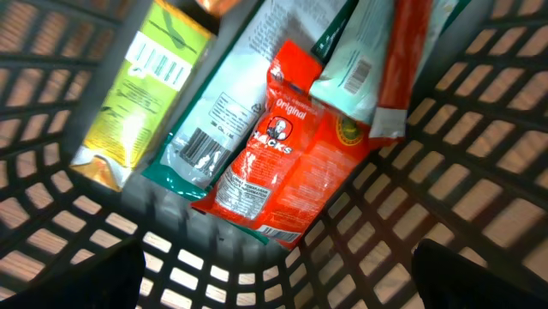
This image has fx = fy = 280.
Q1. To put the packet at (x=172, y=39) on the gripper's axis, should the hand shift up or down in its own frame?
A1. up

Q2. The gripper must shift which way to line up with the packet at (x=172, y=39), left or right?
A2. left

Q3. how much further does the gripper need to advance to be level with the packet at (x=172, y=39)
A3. 113 millimetres

